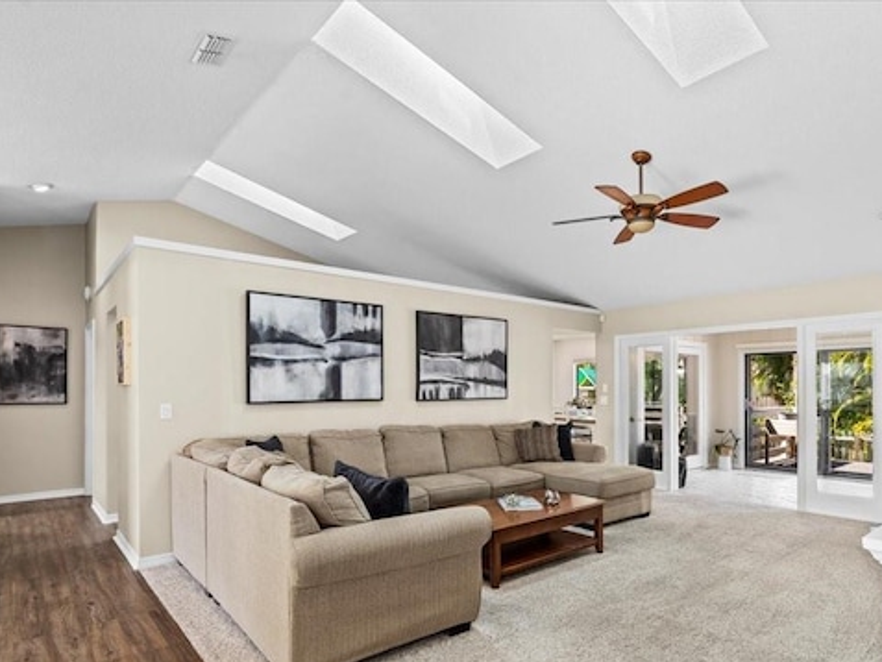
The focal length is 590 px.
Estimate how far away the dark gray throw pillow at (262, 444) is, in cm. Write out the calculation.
Opposite edges: (244, 444), (283, 444)
True size ≈ 28.8 cm
Size in pixels = 283 − 244 = 39 px
Depth = focal length × true size ÷ size in pixels = 590 × 28.8 ÷ 39 = 435.7 cm
